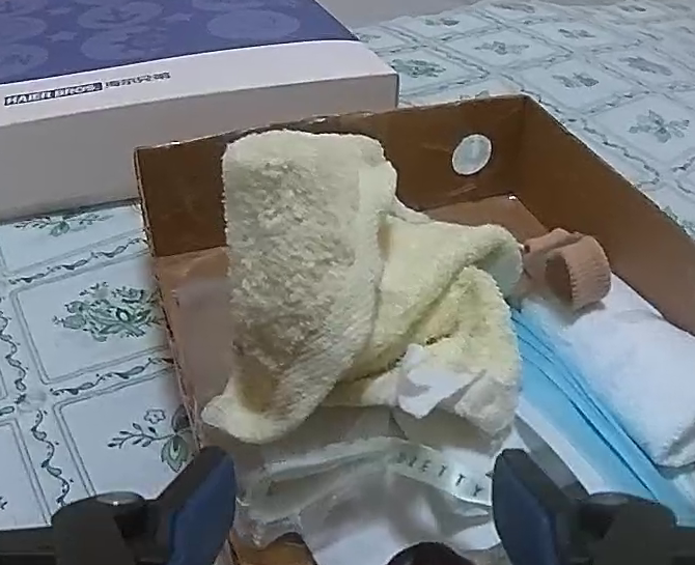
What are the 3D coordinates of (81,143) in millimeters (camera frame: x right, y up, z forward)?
(-143, 75, 396)

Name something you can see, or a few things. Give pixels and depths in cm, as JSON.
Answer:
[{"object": "cardboard box", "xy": [657, 231], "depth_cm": 32.4}, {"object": "blue face mask", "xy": [567, 395], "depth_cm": 28.3}, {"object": "purple flat box", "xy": [85, 64], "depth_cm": 43.9}, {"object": "small beige roll", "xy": [567, 261], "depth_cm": 30.6}, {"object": "folded white cloth", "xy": [657, 382], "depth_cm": 27.6}, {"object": "yellow towel", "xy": [325, 283], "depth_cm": 23.0}]

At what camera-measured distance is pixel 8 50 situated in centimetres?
46.0

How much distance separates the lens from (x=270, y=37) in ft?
1.561

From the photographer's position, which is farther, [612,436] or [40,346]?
[40,346]

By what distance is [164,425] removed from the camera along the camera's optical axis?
29.8 centimetres

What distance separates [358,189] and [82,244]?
190mm

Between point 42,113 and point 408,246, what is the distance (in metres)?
0.226

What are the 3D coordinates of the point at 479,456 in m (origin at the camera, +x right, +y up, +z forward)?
(0.040, -0.053, 0.228)

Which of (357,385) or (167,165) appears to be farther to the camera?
(167,165)

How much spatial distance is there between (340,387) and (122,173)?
0.231 meters

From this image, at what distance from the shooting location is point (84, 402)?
305mm

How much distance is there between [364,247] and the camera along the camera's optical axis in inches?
9.81

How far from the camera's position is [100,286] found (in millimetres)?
366

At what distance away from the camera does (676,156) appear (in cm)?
49.3

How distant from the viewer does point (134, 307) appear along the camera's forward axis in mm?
357

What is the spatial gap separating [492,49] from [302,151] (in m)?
0.455

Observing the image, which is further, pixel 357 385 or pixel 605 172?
pixel 605 172
